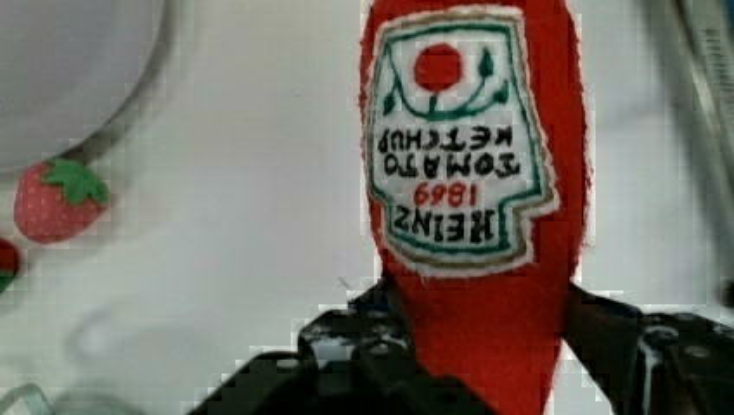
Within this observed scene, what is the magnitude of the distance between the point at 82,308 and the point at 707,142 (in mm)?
390

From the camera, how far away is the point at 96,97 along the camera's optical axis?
346mm

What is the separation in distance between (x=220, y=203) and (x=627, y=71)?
0.871 ft

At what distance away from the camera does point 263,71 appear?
0.35 meters

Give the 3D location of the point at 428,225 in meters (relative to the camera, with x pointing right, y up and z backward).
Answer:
(0.013, -0.006, -0.135)

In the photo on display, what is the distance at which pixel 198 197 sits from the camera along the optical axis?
33.6cm

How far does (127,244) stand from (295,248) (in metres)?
0.10

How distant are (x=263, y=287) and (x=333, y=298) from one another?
4.3cm

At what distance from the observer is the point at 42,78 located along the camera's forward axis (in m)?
0.35

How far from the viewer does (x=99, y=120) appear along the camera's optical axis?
34.3 cm

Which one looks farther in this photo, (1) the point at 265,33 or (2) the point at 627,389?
(1) the point at 265,33

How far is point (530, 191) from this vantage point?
0.428ft

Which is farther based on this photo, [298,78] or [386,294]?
[298,78]

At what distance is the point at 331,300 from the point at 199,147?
129mm

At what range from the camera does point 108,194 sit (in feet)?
1.11

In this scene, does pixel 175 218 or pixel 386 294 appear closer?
pixel 386 294

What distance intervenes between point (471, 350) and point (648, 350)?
0.04m

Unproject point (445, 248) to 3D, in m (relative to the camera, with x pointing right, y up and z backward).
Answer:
(0.018, -0.012, -0.135)

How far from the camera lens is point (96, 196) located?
12.91 inches

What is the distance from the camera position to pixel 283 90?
1.130 ft

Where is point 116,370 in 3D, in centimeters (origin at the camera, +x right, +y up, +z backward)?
(-15.5, -10.2, -32.3)
